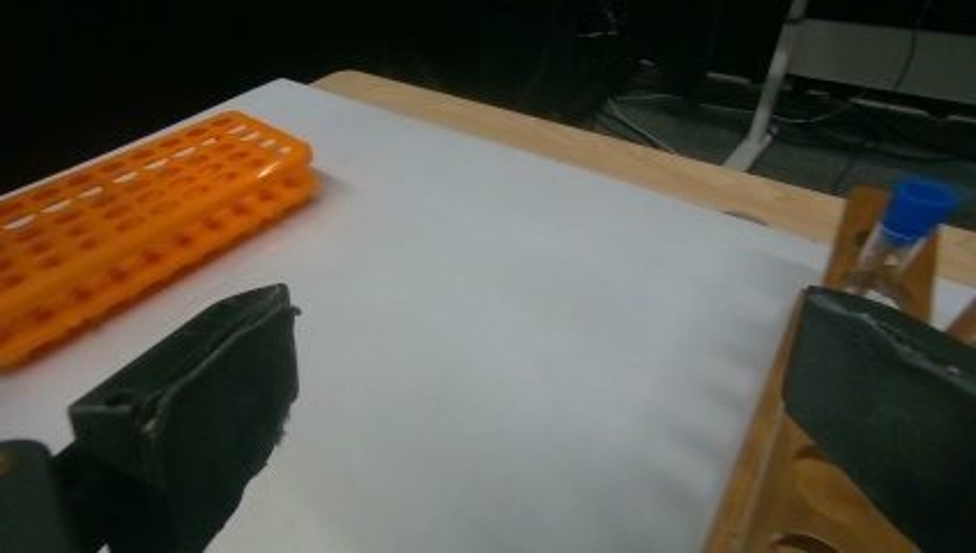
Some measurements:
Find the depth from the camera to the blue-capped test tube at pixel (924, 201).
162 mm

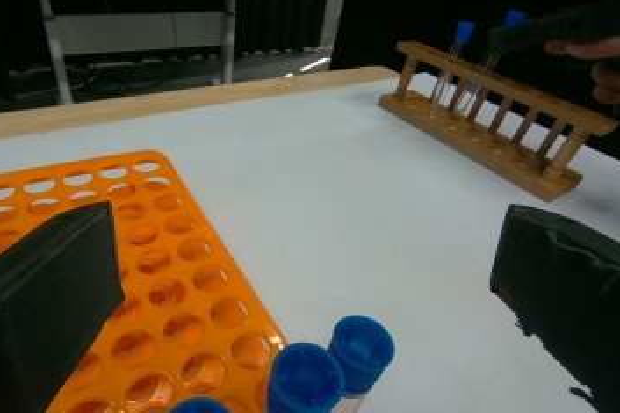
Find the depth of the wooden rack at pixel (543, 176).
392 mm

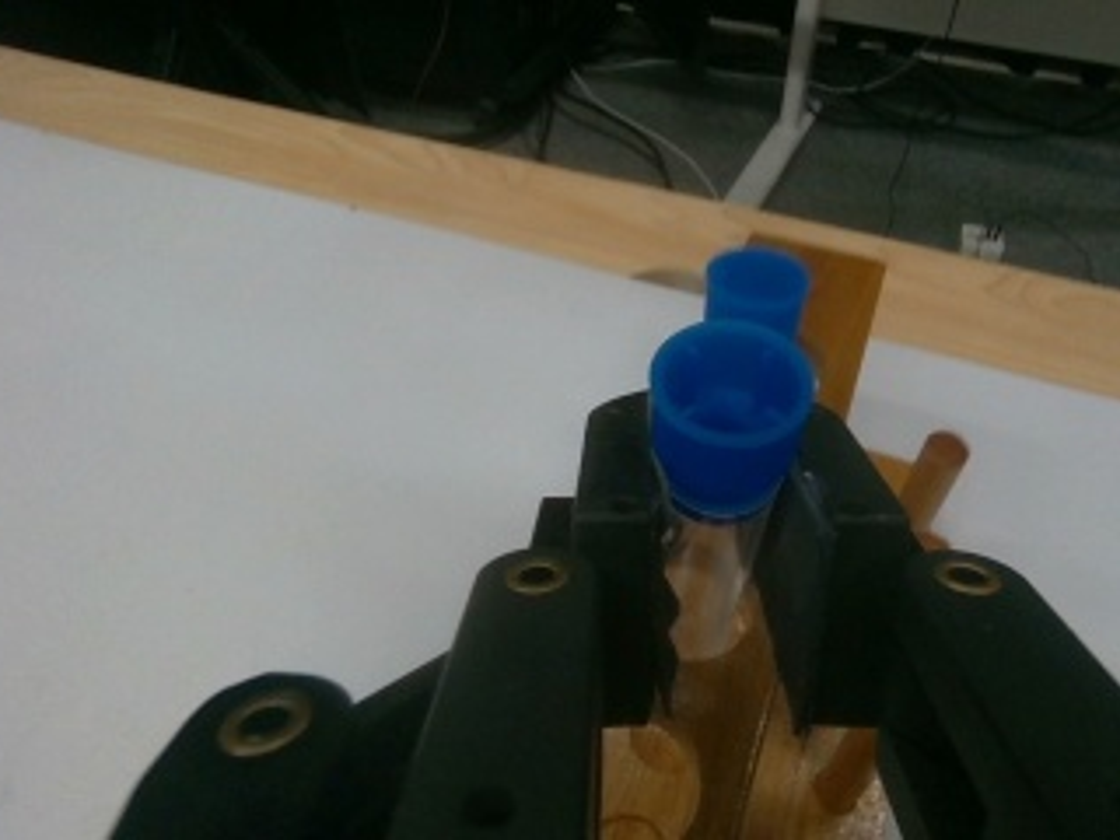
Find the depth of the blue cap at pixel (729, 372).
84 mm

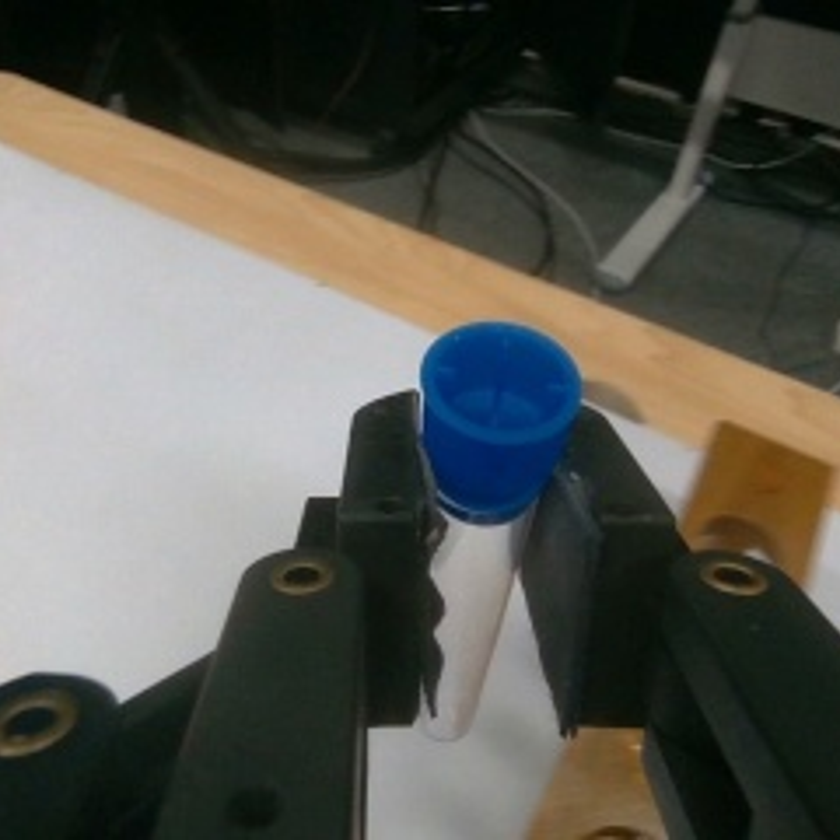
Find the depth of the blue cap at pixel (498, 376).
85 mm

